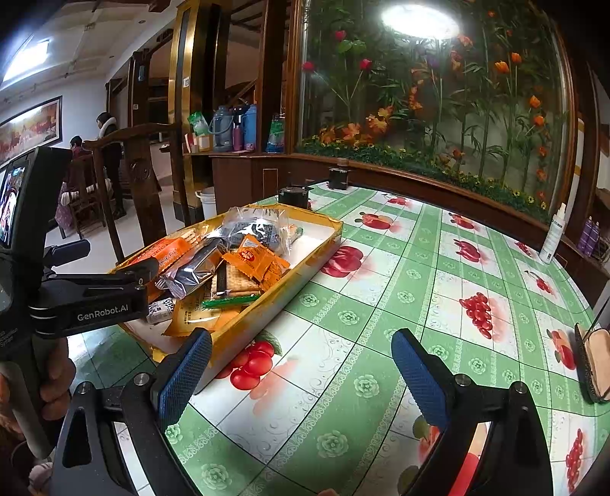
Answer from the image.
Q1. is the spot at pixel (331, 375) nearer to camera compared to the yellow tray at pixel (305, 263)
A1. yes

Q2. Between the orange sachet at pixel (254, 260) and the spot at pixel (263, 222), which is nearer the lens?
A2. orange sachet at pixel (254, 260)

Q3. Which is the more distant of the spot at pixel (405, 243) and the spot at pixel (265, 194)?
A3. spot at pixel (265, 194)

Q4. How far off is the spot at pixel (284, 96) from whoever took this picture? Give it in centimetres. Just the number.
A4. 137.5

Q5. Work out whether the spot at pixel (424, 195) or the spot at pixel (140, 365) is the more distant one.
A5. spot at pixel (424, 195)

